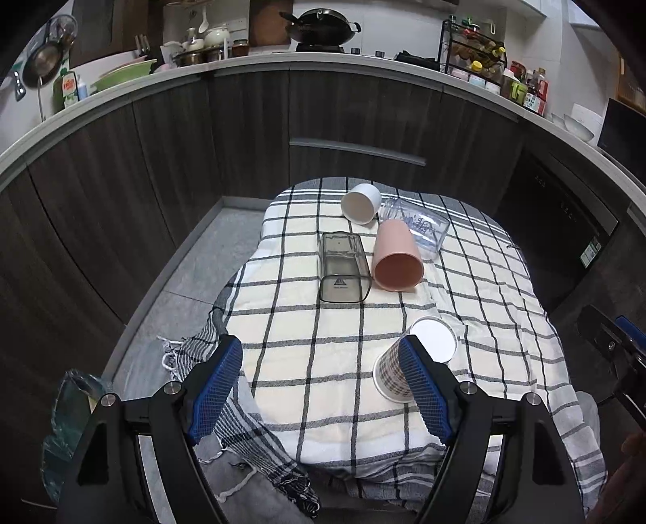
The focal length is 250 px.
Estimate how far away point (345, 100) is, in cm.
79.1
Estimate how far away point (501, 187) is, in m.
0.863
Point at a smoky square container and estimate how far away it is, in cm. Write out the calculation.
Location: (343, 267)
Edges: (345, 232), (345, 303)
Size in the image = 303 - 232 = 71 px
Real size ~ 10.7 cm
Distance from the camera = focal length * real size / size in the image = 250 * 10.7 / 71 = 37.7 cm
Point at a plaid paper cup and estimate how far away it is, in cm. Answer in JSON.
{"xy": [393, 372], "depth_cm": 22.5}
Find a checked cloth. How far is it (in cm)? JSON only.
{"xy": [323, 322], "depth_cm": 32.0}
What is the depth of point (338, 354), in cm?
29.0
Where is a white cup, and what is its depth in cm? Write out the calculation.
Location: (361, 203)
Edges: (348, 219), (375, 186)
Size in the image = sqrt((375 - 348)**2 + (219 - 186)**2) = 43 px
Real size ~ 8.2 cm
Distance from the camera = focal length * real size / size in the image = 250 * 8.2 / 43 = 47.7 cm
